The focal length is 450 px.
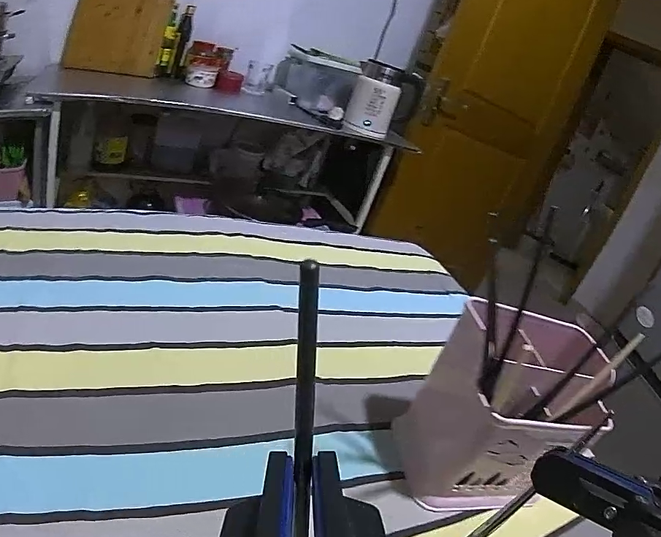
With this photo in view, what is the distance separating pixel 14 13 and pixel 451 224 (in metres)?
1.794

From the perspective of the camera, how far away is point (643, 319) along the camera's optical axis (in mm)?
978

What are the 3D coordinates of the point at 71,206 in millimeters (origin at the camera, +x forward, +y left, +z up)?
(1294, 836, 236)

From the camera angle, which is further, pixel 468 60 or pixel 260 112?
pixel 468 60

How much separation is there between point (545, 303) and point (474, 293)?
852mm

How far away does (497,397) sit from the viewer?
0.313 metres

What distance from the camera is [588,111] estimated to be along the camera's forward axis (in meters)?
3.055

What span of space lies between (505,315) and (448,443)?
0.114 meters

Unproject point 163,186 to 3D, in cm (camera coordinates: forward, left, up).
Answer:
(150.6, 58.2, 30.7)

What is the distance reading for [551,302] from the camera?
9.279 feet

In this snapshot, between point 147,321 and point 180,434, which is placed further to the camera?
point 147,321

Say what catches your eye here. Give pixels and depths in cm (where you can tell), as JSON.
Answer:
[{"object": "black chopstick", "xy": [308, 349]}, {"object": "wooden board", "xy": [123, 13], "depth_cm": 116.8}, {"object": "metal shelf", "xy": [193, 97], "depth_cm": 116.9}, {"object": "yellow door", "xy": [514, 78], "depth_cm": 155.4}, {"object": "striped tablecloth", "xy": [54, 421], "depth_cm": 26.2}, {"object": "holder", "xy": [464, 421], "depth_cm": 28.6}]

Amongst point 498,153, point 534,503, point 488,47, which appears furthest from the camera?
point 498,153

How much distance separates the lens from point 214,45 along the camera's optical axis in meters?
1.389

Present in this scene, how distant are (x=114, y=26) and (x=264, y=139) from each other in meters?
0.690

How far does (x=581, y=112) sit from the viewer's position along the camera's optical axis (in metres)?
2.987

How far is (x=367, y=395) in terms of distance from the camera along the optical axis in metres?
0.398

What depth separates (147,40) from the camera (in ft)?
4.061
